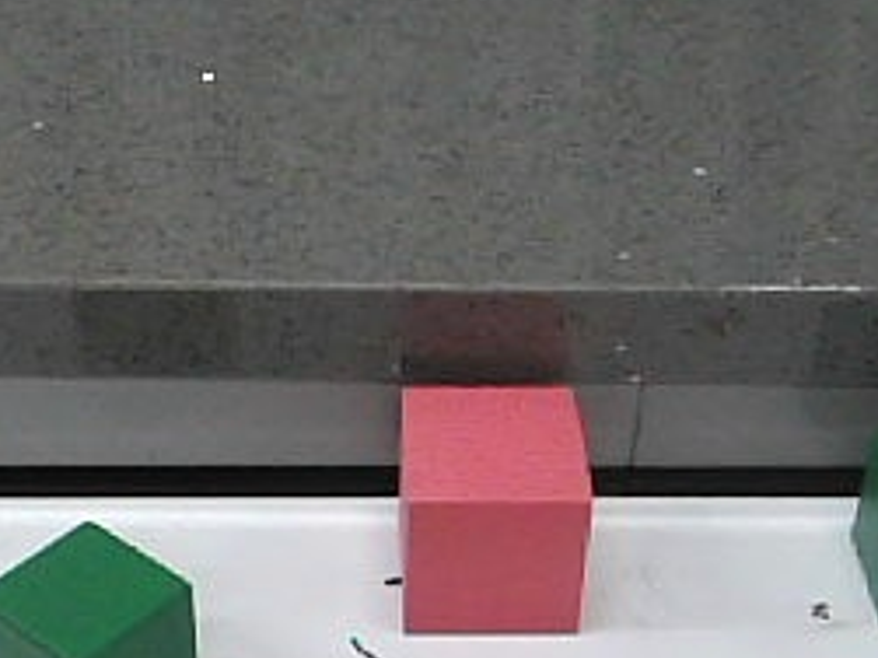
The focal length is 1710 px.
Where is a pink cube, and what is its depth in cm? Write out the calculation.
Location: (491, 456)
Edges: (494, 390), (494, 631)
Size in pixels = 631 - 390 = 241 px
Actual size ~ 8.1 cm
Distance = focal length * actual size / size in pixels = 1710 * 8.1 / 241 = 57.5 cm
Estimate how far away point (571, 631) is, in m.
0.575
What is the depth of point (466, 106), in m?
0.673
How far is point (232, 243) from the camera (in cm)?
59.4
